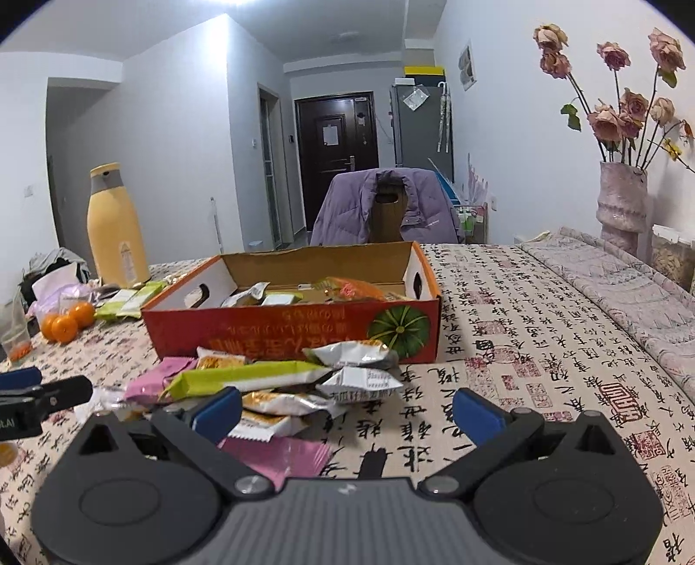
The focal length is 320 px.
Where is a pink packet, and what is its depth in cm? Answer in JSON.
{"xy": [146, 389], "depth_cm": 24.6}
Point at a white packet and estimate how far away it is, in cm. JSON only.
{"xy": [348, 385], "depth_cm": 22.4}
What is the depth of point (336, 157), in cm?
438.9
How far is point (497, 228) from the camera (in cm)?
175.9
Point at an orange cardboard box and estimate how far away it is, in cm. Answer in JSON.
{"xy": [256, 332], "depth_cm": 31.0}
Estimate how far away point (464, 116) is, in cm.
209.1
